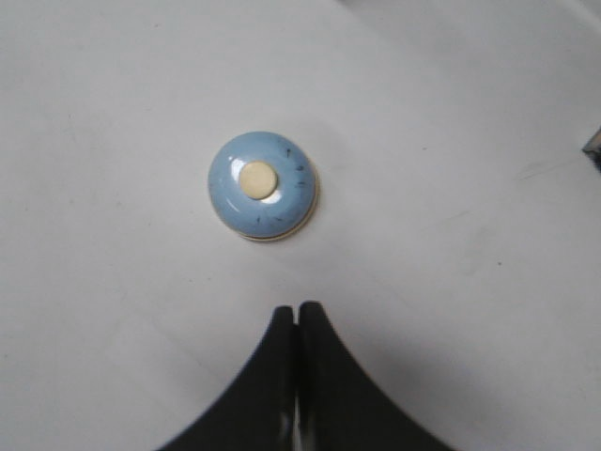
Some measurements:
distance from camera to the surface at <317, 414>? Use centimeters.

7.3 centimeters

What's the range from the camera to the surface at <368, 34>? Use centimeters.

28.4 centimeters

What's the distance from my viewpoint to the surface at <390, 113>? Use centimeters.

28.0 centimeters

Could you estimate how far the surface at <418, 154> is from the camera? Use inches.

11.0 inches

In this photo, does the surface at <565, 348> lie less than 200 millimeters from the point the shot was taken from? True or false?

False

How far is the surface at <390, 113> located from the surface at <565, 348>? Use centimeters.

17.3 centimeters

